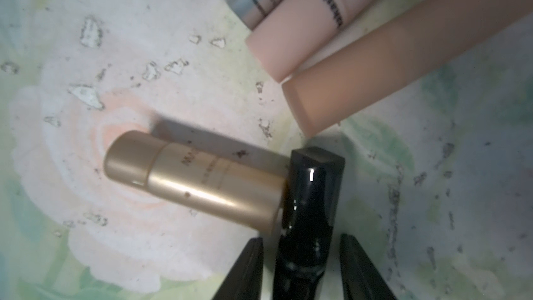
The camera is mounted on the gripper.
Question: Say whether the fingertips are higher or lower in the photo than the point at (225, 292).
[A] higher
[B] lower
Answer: [A] higher

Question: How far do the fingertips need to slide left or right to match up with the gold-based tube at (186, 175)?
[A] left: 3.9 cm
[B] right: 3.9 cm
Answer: [A] left: 3.9 cm

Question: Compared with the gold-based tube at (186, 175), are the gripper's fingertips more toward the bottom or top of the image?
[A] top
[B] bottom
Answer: [B] bottom

